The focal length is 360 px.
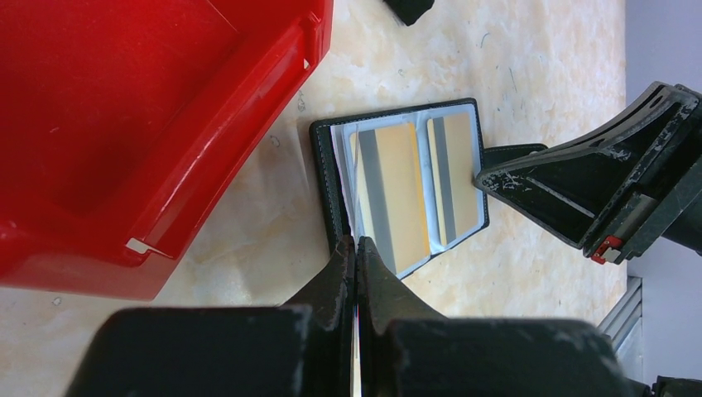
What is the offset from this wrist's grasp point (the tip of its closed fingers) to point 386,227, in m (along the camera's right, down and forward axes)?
(0.017, -0.003, 0.054)

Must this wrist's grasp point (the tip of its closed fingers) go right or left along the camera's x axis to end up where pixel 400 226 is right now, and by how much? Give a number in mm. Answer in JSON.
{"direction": "right", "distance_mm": 26}

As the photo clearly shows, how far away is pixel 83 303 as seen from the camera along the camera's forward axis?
0.13 m

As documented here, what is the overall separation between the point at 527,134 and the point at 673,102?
0.540 ft

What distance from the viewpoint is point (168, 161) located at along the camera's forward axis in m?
0.11

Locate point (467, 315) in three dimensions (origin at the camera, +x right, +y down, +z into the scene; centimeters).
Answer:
(8.9, 9.4, 28.6)

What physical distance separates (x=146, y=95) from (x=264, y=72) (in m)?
0.05

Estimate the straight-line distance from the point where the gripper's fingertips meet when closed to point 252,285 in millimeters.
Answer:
57

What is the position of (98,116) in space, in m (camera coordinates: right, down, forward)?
(-0.092, -0.029, 0.126)

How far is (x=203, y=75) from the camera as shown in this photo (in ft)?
0.49

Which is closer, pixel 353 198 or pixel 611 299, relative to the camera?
pixel 353 198

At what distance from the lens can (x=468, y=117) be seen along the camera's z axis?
0.26 meters

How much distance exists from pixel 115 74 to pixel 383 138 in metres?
0.13

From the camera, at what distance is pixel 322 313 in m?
0.07

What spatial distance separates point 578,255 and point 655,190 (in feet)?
0.93

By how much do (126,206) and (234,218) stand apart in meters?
0.06

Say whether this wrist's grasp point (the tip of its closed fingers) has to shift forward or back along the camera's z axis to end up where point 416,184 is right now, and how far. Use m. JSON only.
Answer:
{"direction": "forward", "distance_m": 0.071}

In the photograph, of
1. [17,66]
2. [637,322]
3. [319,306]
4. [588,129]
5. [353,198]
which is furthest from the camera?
[637,322]

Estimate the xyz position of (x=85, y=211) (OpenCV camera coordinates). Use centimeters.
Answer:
(-9.6, 0.5, 12.6)

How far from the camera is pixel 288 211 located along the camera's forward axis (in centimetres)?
17.8

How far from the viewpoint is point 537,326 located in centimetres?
3.2

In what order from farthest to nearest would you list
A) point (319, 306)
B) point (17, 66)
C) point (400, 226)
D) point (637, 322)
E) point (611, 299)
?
1. point (637, 322)
2. point (611, 299)
3. point (400, 226)
4. point (17, 66)
5. point (319, 306)

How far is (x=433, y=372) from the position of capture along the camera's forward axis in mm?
30

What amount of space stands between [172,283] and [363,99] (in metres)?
0.14

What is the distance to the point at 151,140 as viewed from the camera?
0.14 m

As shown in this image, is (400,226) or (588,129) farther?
(588,129)
